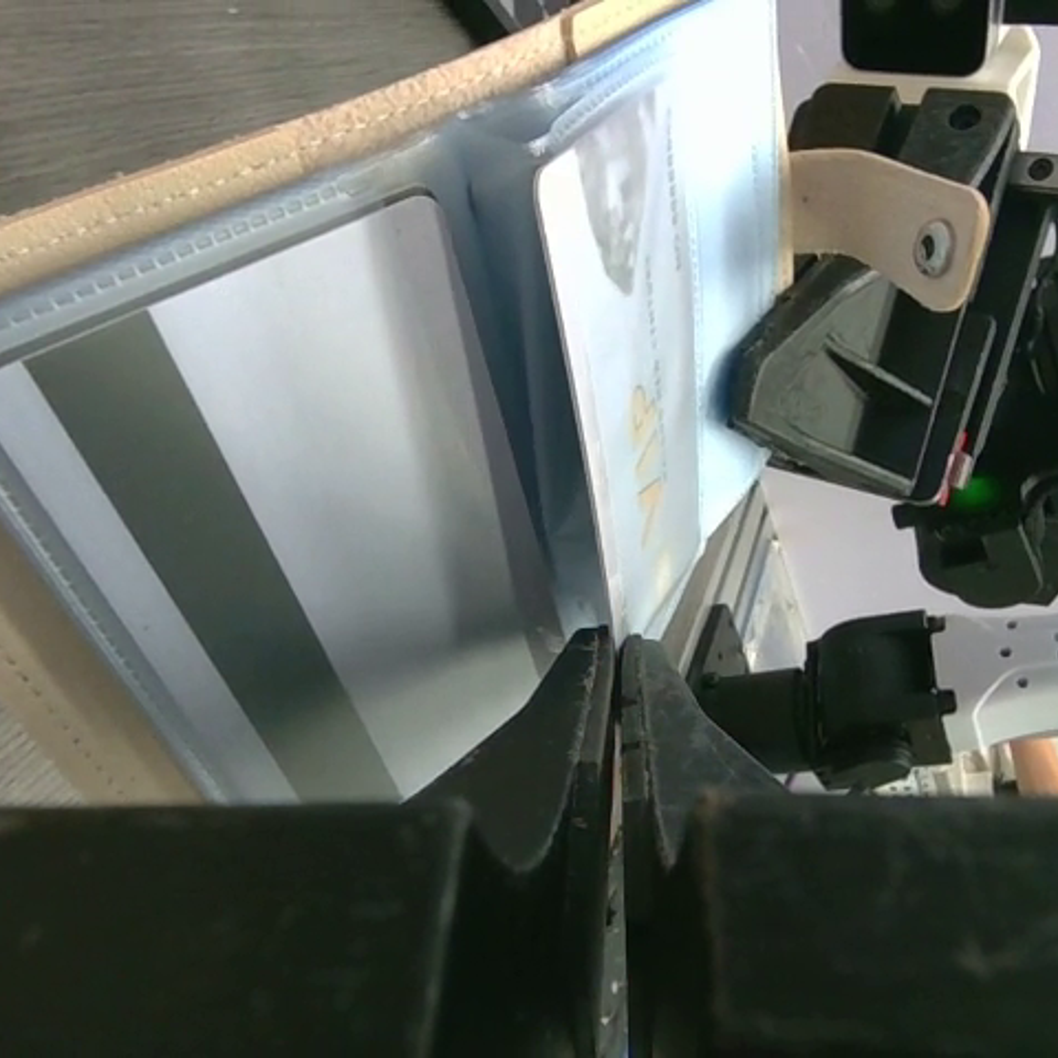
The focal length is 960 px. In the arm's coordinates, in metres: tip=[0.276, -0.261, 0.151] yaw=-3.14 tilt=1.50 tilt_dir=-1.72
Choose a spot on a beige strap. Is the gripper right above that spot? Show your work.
Beige strap: at (884, 214)
Spot straight below the gripper: (25, 765)
Offset right in the picture ~ 0.007 m
Offset up in the picture ~ 0.080 m
Picture right, in the arm's axes = (cos(yaw), sin(yaw)) = (cos(-3.14), sin(-3.14)) = (-1.000, -0.002)
Picture up, in the arm's axes = (-sin(yaw), cos(yaw)) = (0.002, -1.000)
Move = offset right * picture right + offset up * picture up = 0.007 * (-1.000, -0.002) + 0.080 * (0.002, -1.000) = (-0.007, -0.080) m
New position = tip + move = (0.276, -0.261) + (-0.007, -0.080) = (0.269, -0.341) m
Length of the move = sqrt((-0.007)**2 + (-0.080)**2) = 0.080 m
Lined up (within 0.02 m)? 0.080 >= 0.02, so no
